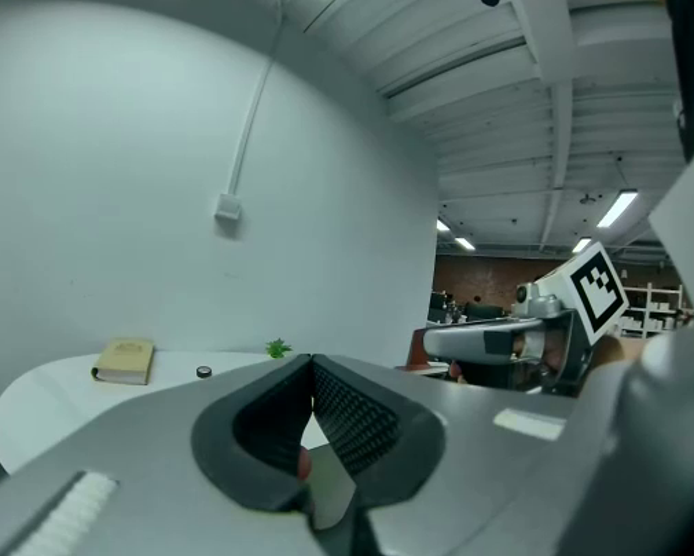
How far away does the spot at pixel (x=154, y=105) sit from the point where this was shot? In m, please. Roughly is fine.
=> Approx. 0.40 m
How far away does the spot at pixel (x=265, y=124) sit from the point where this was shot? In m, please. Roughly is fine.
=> Approx. 0.73 m
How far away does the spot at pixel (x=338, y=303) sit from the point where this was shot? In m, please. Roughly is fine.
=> Approx. 1.19 m
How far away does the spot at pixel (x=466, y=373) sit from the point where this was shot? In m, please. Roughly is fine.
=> Approx. 0.21 m
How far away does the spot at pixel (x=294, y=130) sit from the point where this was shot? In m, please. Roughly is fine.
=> Approx. 0.84 m
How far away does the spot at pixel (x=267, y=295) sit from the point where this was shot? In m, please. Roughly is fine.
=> Approx. 0.87 m
